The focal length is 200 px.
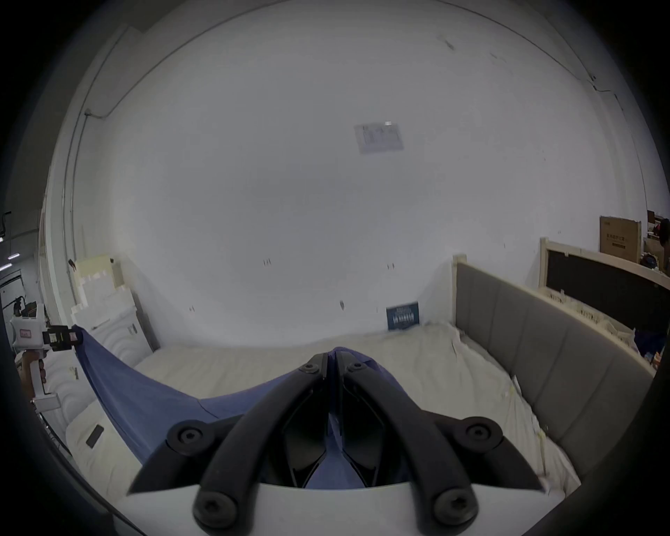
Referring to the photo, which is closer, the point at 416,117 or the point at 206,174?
the point at 416,117

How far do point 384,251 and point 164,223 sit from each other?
4.488ft

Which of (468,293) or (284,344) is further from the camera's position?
(284,344)

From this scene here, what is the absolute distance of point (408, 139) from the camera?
2.656 ft

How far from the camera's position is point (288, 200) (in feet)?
2.980

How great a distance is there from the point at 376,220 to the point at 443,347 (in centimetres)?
64.9

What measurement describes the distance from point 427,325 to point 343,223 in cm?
67.2

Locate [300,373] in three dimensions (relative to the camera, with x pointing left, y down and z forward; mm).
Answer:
(16, 48, 82)

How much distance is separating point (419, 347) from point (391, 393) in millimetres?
838

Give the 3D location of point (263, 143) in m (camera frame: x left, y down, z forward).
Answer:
(0.365, -0.642, 0.843)

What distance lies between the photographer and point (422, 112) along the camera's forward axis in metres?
0.764

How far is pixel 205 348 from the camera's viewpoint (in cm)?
106.3

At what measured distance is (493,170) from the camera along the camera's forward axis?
80.2cm

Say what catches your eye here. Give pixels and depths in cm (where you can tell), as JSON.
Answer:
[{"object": "grey headboard", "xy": [535, 348]}, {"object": "rumpled cream sheet", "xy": [428, 363], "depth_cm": 65.4}]

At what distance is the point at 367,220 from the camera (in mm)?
915

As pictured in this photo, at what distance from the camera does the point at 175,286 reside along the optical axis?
104.6 cm

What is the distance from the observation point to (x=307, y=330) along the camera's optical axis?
104.4cm
